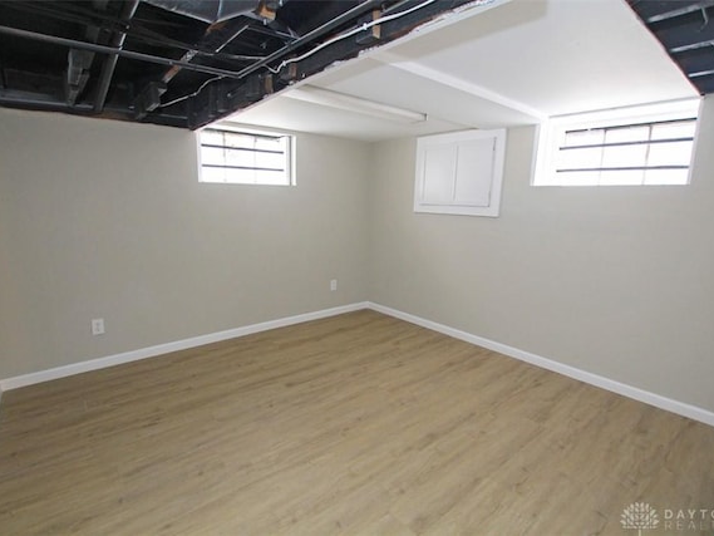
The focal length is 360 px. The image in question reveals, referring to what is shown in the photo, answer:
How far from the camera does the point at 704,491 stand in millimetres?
1899

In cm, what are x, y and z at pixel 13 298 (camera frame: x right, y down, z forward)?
(-255, 22, 270)

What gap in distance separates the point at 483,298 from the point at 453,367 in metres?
0.86

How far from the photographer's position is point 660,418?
2557mm

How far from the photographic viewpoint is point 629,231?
276 cm

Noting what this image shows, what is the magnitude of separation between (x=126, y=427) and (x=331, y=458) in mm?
1361

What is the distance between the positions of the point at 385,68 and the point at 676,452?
289 cm

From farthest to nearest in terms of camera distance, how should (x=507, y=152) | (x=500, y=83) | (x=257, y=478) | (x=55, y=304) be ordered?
(x=507, y=152)
(x=55, y=304)
(x=500, y=83)
(x=257, y=478)

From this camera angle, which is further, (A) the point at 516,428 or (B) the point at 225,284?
(B) the point at 225,284

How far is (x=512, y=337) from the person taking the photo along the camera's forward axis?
3.55 meters

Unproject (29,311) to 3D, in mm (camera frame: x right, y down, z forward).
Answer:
(-2494, 335, 2767)

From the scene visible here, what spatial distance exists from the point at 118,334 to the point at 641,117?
4.65m

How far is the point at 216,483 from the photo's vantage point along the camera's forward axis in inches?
74.5

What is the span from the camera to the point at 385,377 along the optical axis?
3081 millimetres

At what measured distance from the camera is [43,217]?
275 centimetres

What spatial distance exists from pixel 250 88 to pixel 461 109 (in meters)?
1.62

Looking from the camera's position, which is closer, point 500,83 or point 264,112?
point 500,83

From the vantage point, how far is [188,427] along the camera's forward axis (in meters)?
2.35

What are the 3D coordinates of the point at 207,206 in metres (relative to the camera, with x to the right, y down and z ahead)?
(-1.45, -0.60, 3.53)

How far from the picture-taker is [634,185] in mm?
2714

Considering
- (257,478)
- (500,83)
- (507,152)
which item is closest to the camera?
(257,478)

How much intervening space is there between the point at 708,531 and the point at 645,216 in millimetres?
1961
